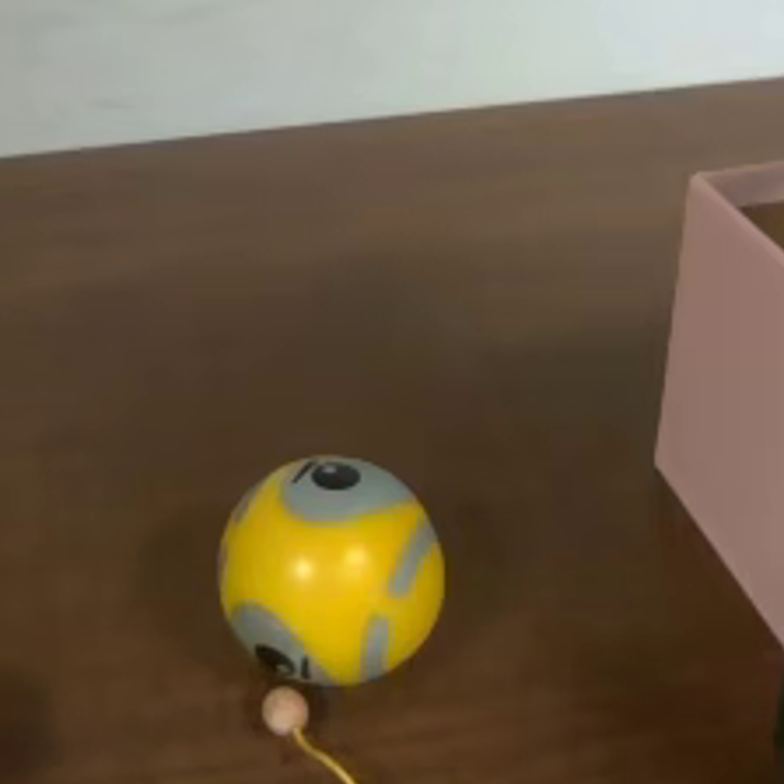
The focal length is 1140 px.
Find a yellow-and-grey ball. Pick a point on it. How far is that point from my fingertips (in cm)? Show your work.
Where the fingertips would meet: pixel (243, 681), depth ≈ 9.5 cm
Yellow-and-grey ball: pixel (330, 554), depth ≈ 26.8 cm
Ahead = object depth - fingertip depth = 26.8 - 9.5 = 17.3 cm
Right of the fingertips ≈ 1.9 cm
Down from the fingertips ≈ 3.1 cm
Straight-line distance = √(ahead² + right² + down²) = √(17.3² + 1.9² + 3.1²) = 17.7 cm
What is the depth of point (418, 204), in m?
0.532
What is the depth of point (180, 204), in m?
0.555
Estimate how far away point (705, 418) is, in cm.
31.9
